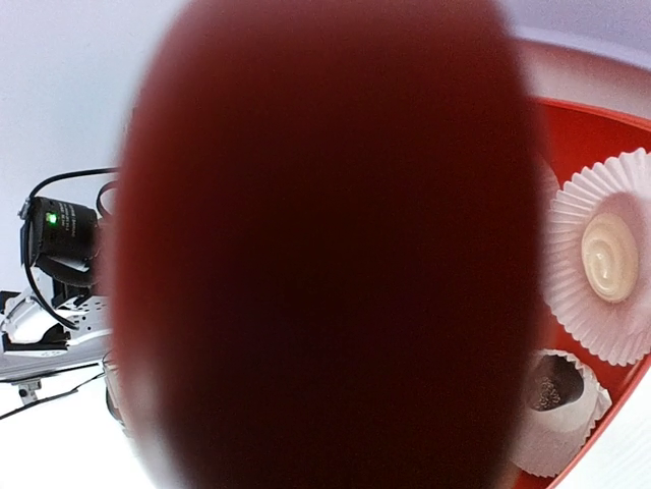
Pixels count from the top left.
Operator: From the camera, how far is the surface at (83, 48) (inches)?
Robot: 18.3 inches or so.
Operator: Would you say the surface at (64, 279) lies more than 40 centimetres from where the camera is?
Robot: no
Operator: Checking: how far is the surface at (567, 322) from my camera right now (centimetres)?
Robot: Roughly 12.3 centimetres from the viewpoint.
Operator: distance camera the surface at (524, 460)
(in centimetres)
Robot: 14.2 centimetres.
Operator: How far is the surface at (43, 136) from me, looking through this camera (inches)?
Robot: Roughly 19.5 inches from the viewpoint.
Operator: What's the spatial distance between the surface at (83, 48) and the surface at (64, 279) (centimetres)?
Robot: Roughly 49.3 centimetres.
